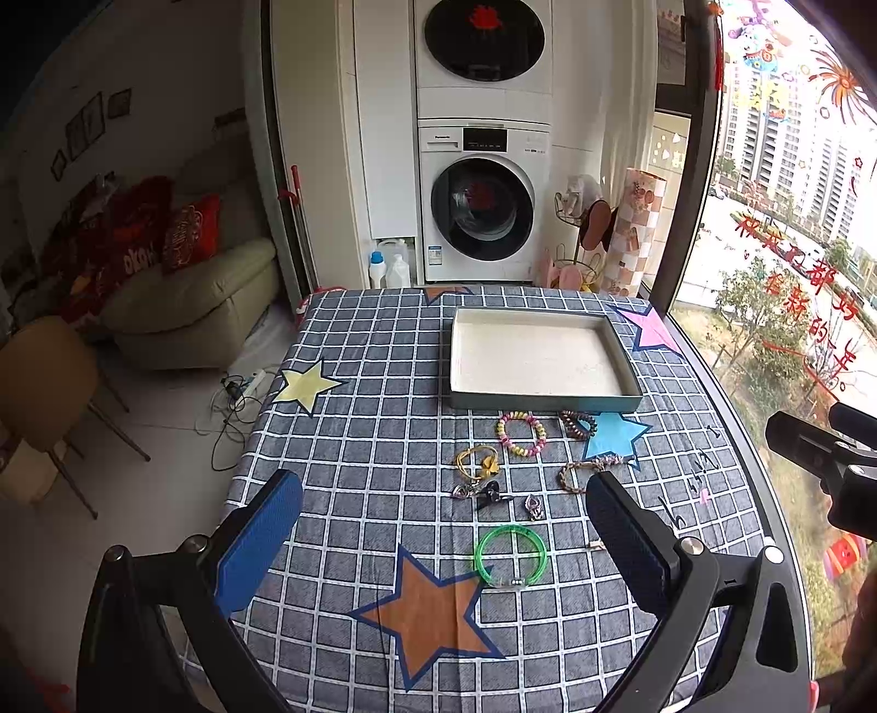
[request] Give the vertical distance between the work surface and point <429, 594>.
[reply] Approx. 0.0 cm
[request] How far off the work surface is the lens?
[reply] Approx. 37.1 cm
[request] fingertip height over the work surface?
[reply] Approx. 25.5 cm
